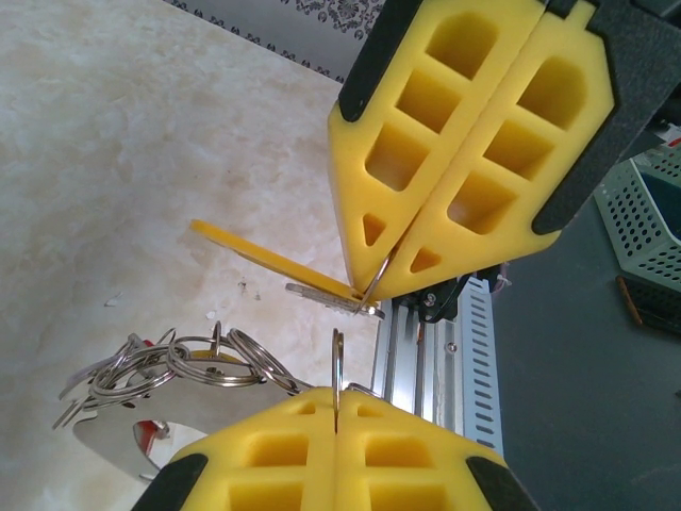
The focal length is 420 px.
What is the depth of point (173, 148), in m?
0.421
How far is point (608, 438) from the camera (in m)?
0.409
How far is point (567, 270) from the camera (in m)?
0.547
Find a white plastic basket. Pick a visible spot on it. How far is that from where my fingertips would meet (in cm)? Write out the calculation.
Where the fingertips would meet: pixel (337, 411), depth ≈ 9.4 cm
White plastic basket: pixel (646, 247), depth ≈ 56.0 cm
Forward = object depth - fingertip depth = 56.0 - 9.4 = 46.6 cm
Right of the fingertips ≈ 42.3 cm
Down from the fingertips ≈ -5.0 cm
Total distance = √(forward² + right² + down²) = √(46.6² + 42.3² + (-5.0)²) = 63.1 cm
